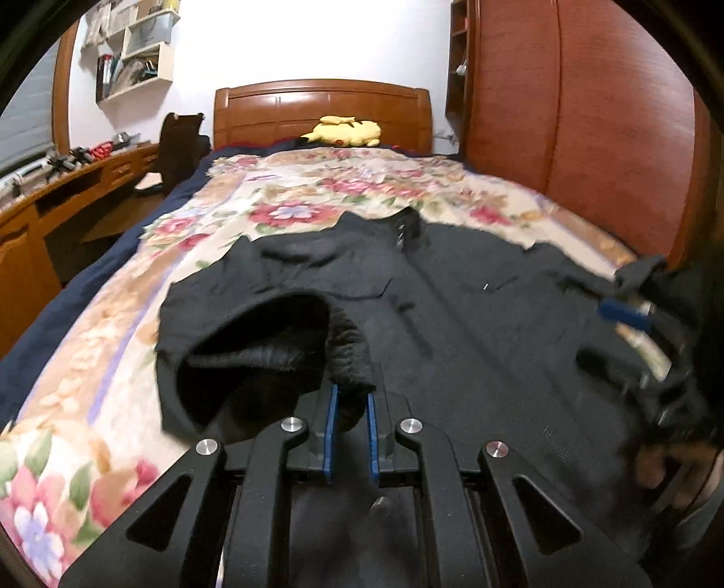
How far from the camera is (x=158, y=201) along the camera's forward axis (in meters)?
0.94

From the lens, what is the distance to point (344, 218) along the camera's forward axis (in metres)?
0.52

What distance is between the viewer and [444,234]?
491mm

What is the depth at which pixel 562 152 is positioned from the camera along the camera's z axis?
760mm

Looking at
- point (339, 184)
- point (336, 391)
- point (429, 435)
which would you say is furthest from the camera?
point (339, 184)

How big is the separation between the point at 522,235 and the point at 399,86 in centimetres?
154.5

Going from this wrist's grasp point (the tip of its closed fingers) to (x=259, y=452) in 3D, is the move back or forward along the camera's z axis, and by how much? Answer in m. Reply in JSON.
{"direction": "back", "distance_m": 0.067}

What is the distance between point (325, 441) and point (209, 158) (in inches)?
63.69

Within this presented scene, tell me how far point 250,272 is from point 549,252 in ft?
1.65

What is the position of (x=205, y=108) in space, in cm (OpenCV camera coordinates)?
(-96.3, -126.4, 127.4)

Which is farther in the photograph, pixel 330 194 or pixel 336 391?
pixel 330 194

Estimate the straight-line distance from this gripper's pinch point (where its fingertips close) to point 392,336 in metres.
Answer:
0.15

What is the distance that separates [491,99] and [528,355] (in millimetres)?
1529

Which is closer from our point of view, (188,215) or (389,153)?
(188,215)

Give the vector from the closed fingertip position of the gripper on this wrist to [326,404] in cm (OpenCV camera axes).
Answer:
(-0.9, -0.3, -4.3)

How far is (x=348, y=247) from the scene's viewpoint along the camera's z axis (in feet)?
1.42

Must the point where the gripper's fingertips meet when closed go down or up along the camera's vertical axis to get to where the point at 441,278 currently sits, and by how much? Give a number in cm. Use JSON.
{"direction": "up", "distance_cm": 7.2}

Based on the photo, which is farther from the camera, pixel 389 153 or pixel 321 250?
pixel 389 153

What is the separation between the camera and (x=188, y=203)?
2.362 feet

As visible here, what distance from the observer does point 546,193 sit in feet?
2.99

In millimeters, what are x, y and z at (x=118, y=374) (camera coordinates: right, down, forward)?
(-259, 76, 219)

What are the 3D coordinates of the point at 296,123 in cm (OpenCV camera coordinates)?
(-35.6, -109.4, 140.9)

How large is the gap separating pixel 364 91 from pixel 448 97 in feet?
2.05

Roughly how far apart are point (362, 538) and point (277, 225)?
536 mm

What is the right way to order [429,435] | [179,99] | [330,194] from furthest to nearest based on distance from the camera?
[179,99] → [330,194] → [429,435]

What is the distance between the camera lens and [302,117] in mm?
1400

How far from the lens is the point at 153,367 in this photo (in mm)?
236
